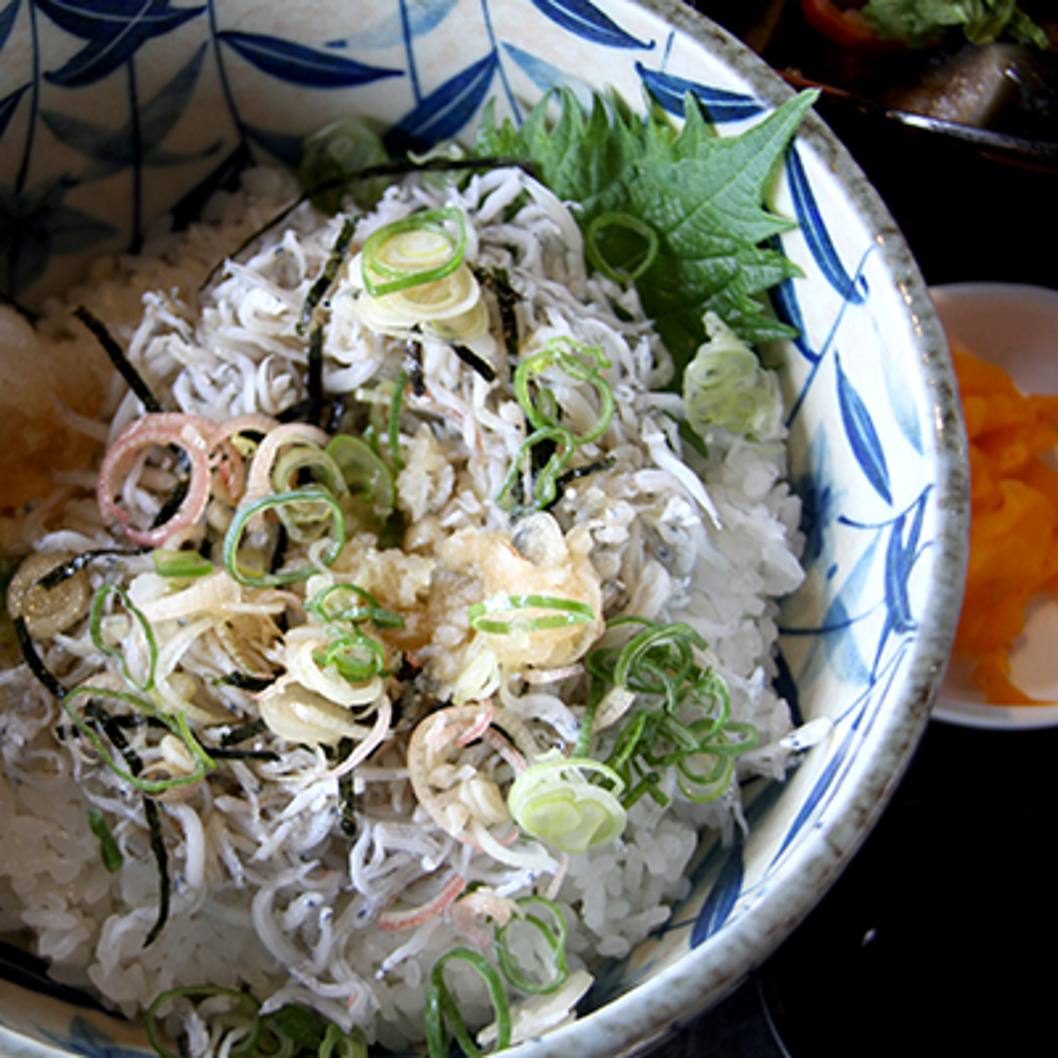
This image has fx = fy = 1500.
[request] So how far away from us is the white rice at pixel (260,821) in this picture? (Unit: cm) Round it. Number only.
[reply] 17
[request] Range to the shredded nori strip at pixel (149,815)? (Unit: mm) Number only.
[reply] 168
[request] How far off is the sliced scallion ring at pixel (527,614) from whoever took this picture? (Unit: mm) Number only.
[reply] 160
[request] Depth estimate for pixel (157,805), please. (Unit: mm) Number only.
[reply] 169
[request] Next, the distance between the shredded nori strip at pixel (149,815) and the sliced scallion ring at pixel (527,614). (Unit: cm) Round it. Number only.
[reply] 5
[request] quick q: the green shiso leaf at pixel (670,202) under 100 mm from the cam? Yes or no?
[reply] No
